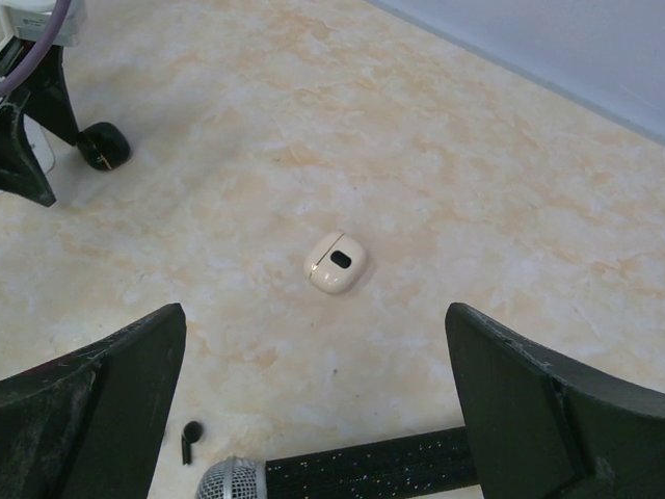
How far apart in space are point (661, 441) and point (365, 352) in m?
0.325

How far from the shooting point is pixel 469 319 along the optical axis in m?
0.127

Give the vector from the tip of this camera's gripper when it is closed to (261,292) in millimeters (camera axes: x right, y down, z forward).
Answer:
(-57, 17, 248)

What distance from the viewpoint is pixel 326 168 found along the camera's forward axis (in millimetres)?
459

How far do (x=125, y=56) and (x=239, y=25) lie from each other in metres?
0.143

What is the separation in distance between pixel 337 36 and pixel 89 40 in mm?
303

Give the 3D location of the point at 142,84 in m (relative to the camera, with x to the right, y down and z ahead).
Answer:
(-0.217, -0.189, 0.511)

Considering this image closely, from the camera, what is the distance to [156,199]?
44.0 centimetres

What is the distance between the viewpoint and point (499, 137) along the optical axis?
48.0 cm

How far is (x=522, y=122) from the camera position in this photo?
1.607 ft

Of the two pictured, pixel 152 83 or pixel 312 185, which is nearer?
pixel 312 185

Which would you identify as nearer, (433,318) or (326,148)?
(433,318)

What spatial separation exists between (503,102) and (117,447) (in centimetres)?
51.3

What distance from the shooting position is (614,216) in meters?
0.437

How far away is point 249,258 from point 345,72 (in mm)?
256

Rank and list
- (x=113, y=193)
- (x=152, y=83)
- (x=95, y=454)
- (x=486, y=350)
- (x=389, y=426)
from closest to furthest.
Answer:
(x=95, y=454) → (x=486, y=350) → (x=389, y=426) → (x=113, y=193) → (x=152, y=83)

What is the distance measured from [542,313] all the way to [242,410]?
267mm

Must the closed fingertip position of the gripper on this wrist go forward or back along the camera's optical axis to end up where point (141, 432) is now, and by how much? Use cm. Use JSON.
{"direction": "back", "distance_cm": 3.8}

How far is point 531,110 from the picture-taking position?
0.497 m

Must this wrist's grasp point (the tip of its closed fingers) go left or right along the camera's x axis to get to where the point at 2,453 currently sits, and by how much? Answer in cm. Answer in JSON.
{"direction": "left", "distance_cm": 4.2}

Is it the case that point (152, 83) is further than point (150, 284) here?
Yes

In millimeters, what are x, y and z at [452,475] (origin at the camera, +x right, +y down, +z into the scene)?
(81, 153, 302)

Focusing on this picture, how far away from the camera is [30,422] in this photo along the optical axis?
6.9 cm

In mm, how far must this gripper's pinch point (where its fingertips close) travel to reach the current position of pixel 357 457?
201

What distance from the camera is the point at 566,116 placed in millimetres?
493

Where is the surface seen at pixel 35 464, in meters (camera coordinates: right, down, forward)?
(-0.047, 0.034, 0.070)

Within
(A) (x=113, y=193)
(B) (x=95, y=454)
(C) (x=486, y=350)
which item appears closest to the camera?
(B) (x=95, y=454)
